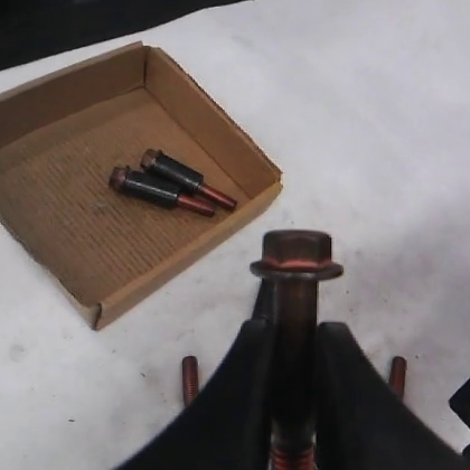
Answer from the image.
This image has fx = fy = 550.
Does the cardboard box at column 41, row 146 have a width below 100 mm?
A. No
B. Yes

A

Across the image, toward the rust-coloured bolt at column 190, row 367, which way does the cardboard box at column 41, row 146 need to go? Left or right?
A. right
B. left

A

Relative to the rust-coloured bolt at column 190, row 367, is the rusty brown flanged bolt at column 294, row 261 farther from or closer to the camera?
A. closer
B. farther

A

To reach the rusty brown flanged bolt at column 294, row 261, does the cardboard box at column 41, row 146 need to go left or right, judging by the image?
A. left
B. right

B

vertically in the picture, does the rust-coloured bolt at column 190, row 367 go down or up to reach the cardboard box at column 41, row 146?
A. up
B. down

A

